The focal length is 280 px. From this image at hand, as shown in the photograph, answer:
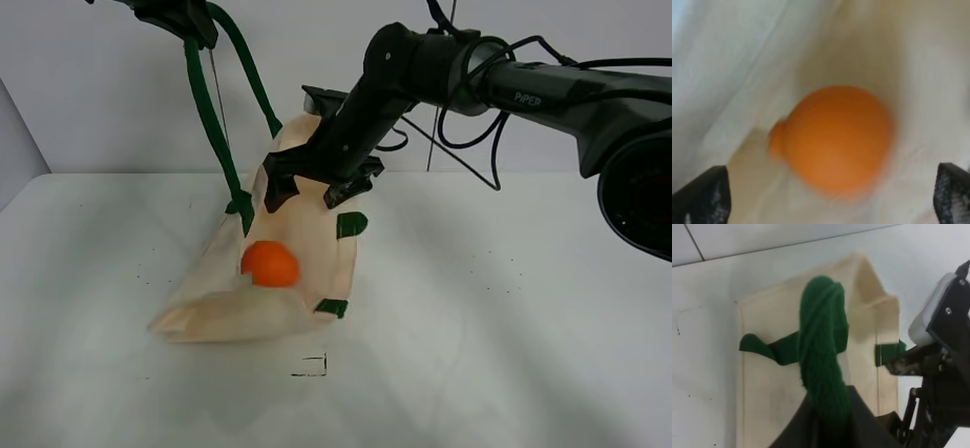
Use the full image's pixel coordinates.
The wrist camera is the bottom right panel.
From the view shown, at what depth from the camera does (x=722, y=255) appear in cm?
47.3

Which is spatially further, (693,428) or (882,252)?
(882,252)

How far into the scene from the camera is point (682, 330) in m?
0.440

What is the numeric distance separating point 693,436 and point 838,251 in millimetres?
377

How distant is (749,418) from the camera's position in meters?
0.420

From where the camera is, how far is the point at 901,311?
50.0 cm

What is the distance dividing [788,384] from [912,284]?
285mm

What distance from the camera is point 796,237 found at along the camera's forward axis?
488 millimetres

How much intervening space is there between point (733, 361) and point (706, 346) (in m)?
0.047

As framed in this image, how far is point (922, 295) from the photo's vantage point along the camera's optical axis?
514 millimetres

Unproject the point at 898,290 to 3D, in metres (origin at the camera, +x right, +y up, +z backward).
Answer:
(0.135, 0.085, -0.508)

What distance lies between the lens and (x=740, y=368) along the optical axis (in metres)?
0.439

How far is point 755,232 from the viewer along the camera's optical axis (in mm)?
448

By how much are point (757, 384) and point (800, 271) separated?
202mm

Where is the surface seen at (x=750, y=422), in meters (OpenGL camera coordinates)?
(-0.108, -0.125, -0.419)
